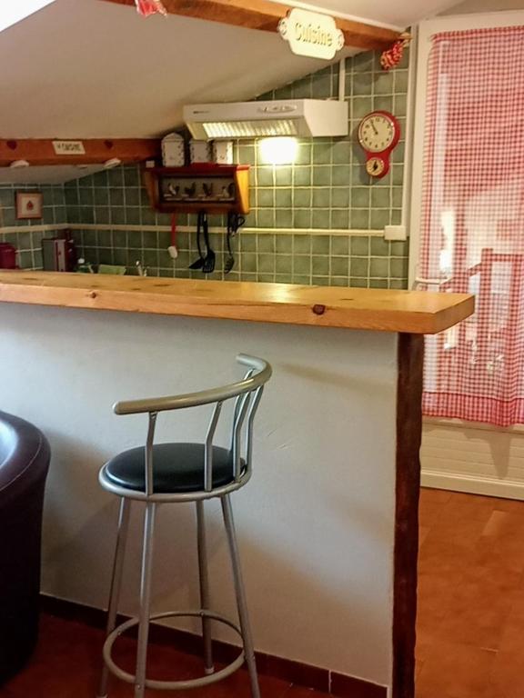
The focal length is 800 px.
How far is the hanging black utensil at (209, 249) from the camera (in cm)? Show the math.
Edges: (206, 214), (207, 274)
True size ≈ 33.7 cm
Apparent size = √((207 - 206)² + (274 - 214)²) = 60 px
Distance from the camera = focal length × true size / apparent size = 800 × 33.7 / 60 = 449.3 cm
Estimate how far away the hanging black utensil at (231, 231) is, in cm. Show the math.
Edges: (232, 212), (228, 274)
True size ≈ 34.3 cm
Apparent size = √((232 - 228)² + (274 - 212)²) = 62 px
Distance from the camera = focal length × true size / apparent size = 800 × 34.3 / 62 = 442.6 cm
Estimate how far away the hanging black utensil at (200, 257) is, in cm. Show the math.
Edges: (204, 213), (195, 271)
True size ≈ 32.9 cm
Apparent size = √((204 - 195)² + (271 - 213)²) = 59 px
Distance from the camera = focal length × true size / apparent size = 800 × 32.9 / 59 = 446.1 cm
